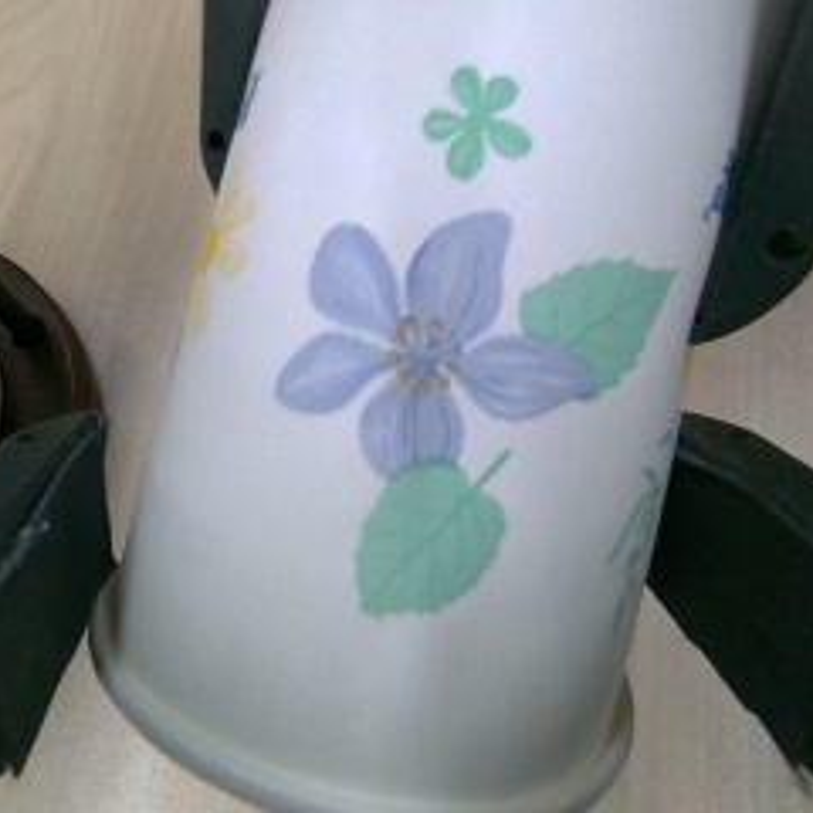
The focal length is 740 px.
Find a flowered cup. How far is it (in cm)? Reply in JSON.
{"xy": [364, 624], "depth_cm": 6.6}
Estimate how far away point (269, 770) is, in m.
0.06
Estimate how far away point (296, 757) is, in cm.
6.4
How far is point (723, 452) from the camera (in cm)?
7.8
